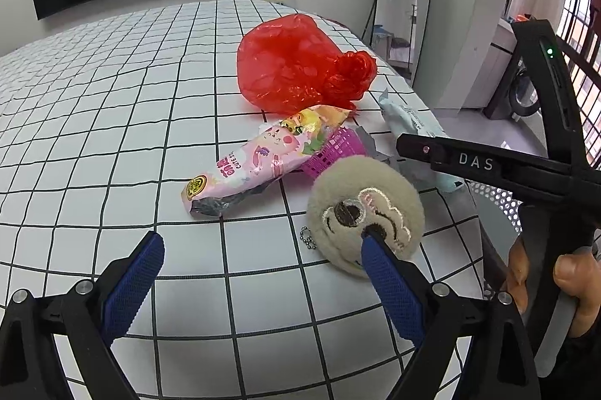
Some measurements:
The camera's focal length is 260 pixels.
The maximum extent of the pink snack bag at (289, 142) is roughly 11.8 cm.
The camera is separated from the pink snack bag at (289, 142) by 16.7 cm.
Between the pale blue packet at (402, 119) and the red plastic bag at (289, 68), the lens is nearest to the pale blue packet.
In the real scene, the pale blue packet at (402, 119) and the red plastic bag at (289, 68) are separated by 10.8 cm, point to point.
